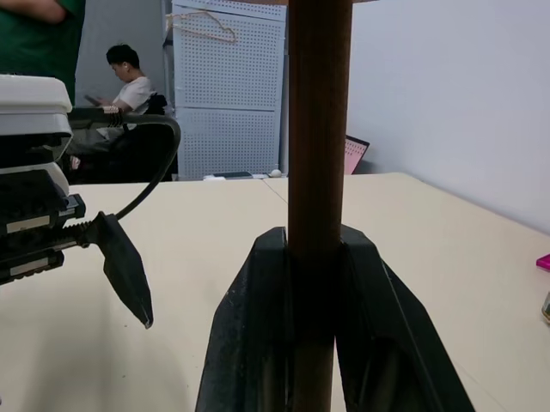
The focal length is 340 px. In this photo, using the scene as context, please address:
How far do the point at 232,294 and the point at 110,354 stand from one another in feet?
0.835

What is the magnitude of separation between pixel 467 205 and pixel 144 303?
64.2 cm

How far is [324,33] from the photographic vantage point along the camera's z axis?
64 millimetres

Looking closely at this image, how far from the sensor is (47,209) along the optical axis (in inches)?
6.00

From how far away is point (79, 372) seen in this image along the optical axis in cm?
25.0

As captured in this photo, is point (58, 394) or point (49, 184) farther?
point (58, 394)

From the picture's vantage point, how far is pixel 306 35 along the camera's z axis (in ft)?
0.215

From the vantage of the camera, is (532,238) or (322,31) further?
(532,238)

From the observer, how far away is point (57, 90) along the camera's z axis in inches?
5.81

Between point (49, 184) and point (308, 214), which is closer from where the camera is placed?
point (308, 214)

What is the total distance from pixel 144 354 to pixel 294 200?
25.2 centimetres

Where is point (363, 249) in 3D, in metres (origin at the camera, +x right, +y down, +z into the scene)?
(0.020, 0.010, 0.075)

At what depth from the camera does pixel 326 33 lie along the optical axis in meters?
0.064

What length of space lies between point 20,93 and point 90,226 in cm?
7.3

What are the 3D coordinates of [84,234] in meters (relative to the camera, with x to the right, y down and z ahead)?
(-0.099, 0.016, 0.180)

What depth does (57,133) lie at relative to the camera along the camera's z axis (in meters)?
0.148

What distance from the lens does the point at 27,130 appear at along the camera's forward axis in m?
0.141

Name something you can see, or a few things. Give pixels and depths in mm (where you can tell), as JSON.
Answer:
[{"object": "pole", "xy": [319, 130], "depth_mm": 68}, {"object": "person", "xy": [130, 73]}]
